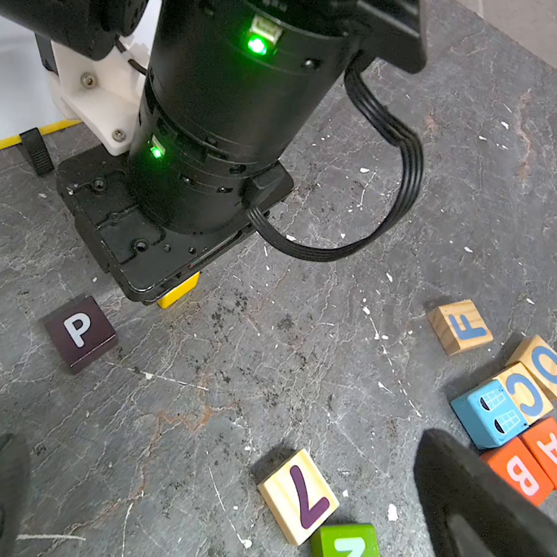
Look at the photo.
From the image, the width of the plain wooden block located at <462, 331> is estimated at 33mm.
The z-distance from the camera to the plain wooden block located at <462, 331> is 272mm.
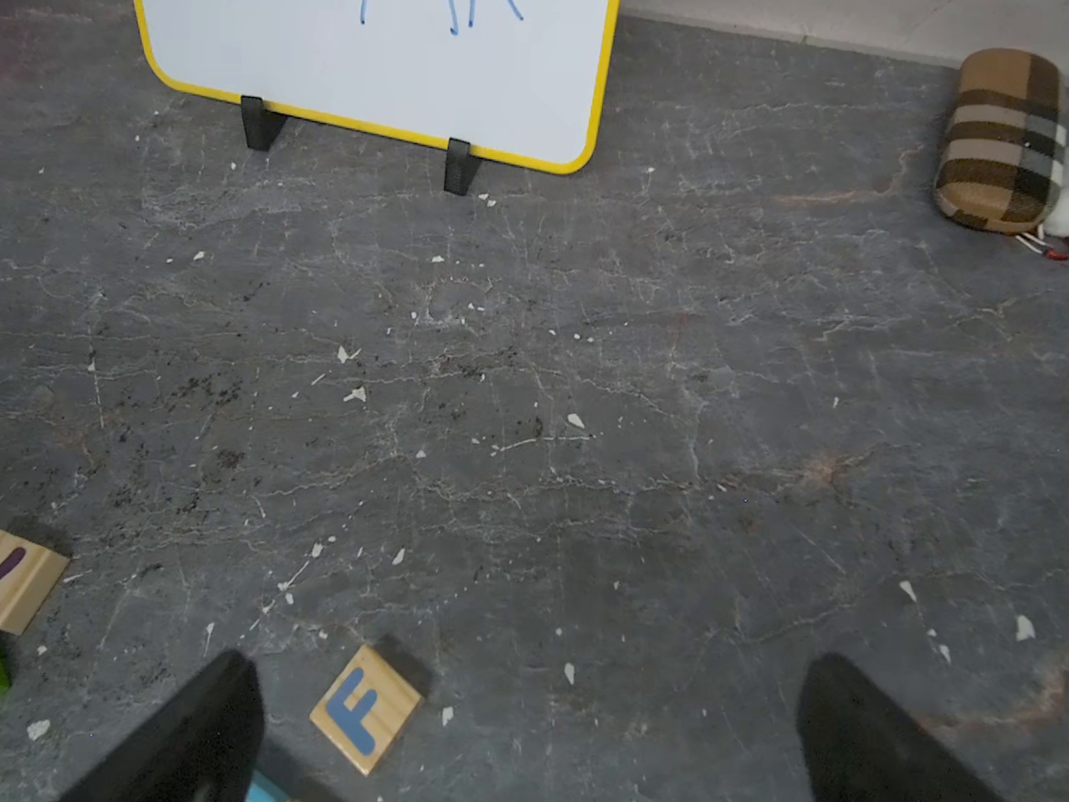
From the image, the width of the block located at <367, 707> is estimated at 30mm.
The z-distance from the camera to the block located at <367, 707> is 231mm.
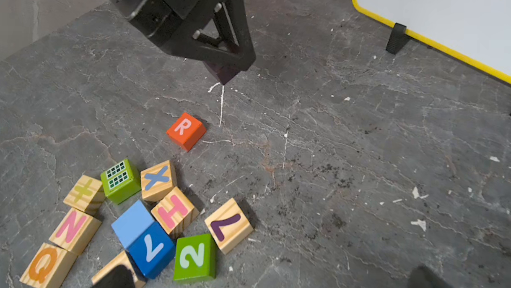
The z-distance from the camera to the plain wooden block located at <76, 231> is 254mm.
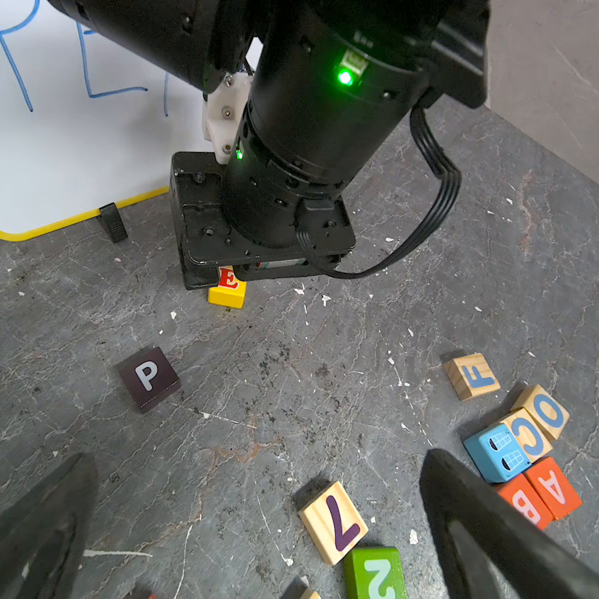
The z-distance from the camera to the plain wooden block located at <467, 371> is 271mm.
